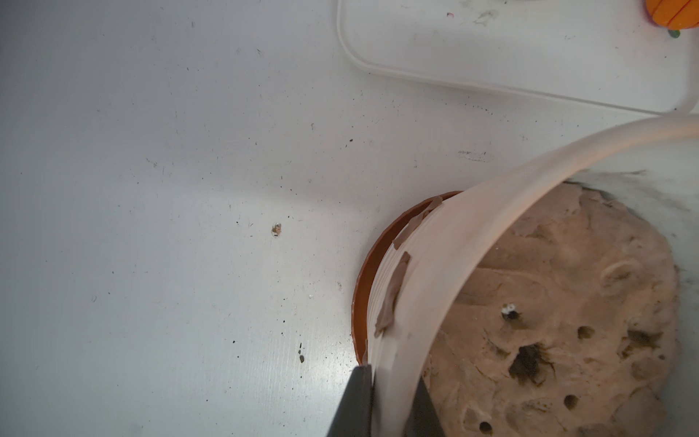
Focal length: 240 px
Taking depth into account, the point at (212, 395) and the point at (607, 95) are 42.5 cm apart.
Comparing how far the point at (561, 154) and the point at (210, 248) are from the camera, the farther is the point at (210, 248).
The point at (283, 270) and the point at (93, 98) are 19.4 cm apart.
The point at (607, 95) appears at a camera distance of 22.4 cm.
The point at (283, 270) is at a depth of 20.3 cm.
